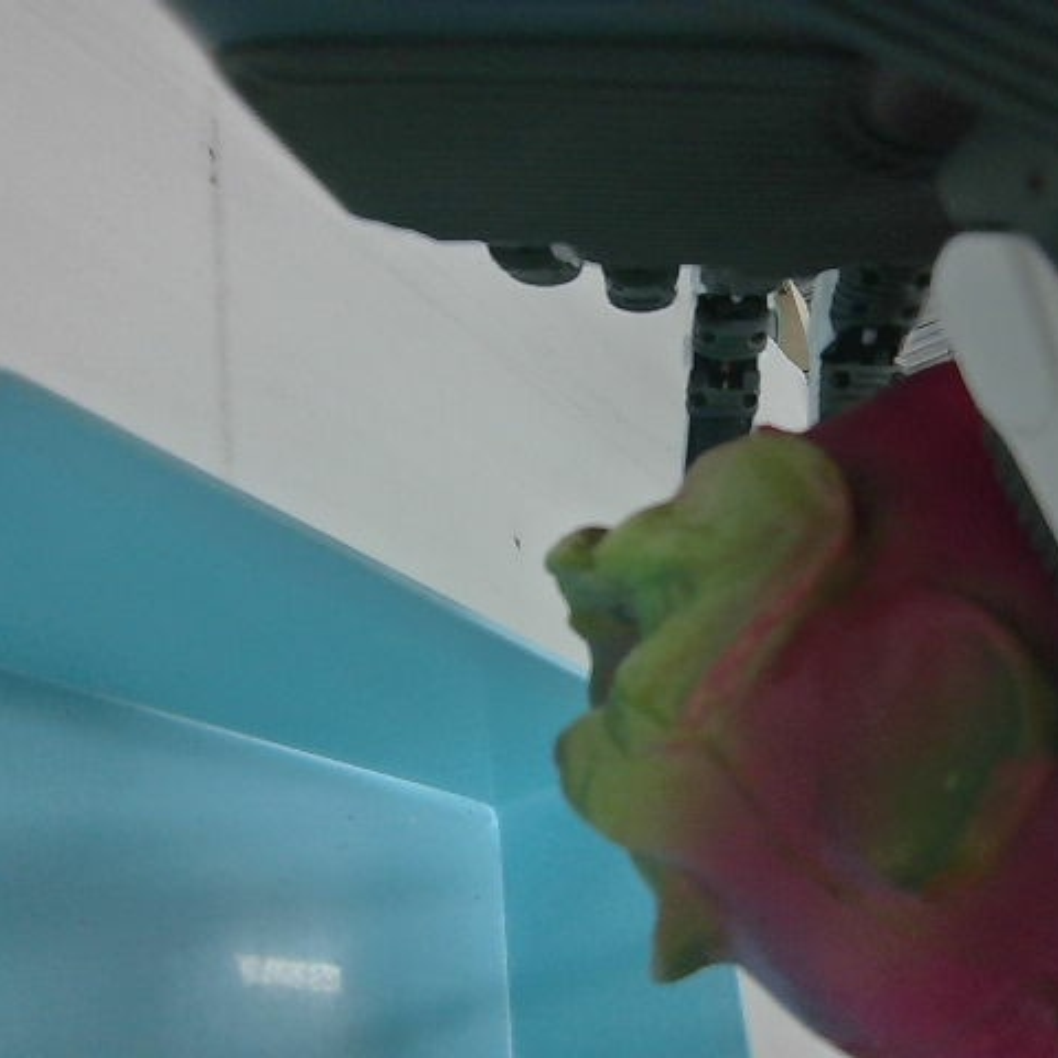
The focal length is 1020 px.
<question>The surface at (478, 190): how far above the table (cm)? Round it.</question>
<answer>23</answer>
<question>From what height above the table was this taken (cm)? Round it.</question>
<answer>26</answer>
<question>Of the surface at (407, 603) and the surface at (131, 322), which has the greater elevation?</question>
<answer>surface at (407, 603)</answer>
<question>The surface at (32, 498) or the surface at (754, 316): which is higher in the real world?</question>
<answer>surface at (754, 316)</answer>
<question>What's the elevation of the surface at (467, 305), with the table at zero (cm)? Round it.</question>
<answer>0</answer>
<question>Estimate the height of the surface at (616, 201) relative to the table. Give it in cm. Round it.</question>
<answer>24</answer>
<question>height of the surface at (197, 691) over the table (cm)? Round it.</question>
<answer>2</answer>
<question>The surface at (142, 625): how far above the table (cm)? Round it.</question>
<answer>5</answer>
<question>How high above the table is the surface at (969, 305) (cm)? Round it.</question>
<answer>26</answer>
